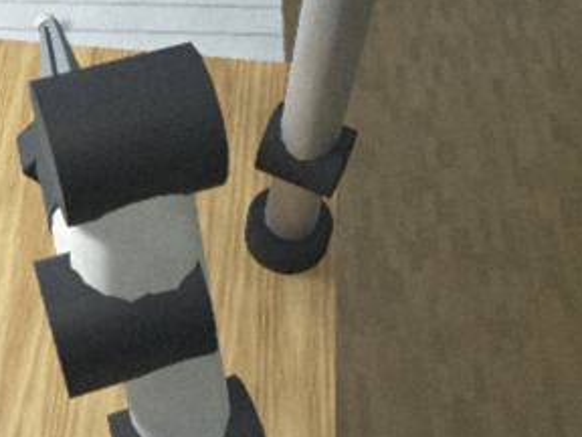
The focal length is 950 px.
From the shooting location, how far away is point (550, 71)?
68.05 inches

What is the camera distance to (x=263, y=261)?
0.757 meters

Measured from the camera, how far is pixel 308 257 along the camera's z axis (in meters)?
0.745

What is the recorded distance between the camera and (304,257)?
2.435ft

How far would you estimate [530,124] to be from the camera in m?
1.664

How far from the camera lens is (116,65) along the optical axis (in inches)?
17.42

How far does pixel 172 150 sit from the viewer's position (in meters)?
0.435

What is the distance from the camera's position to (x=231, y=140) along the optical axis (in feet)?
2.712

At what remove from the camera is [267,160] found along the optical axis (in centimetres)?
65.5
